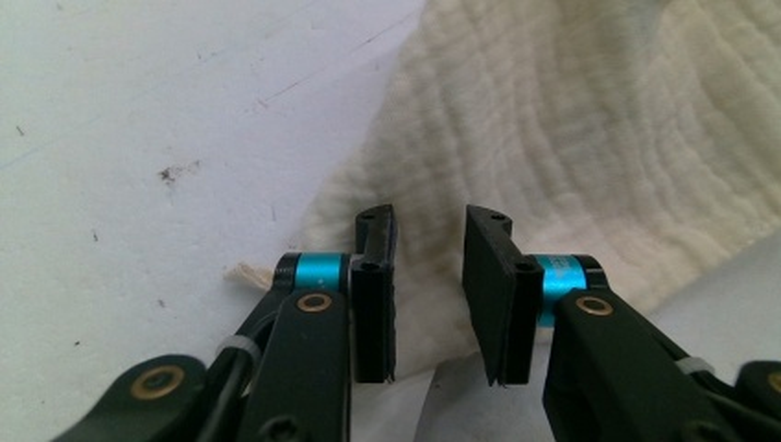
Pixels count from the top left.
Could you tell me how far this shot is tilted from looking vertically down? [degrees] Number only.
30
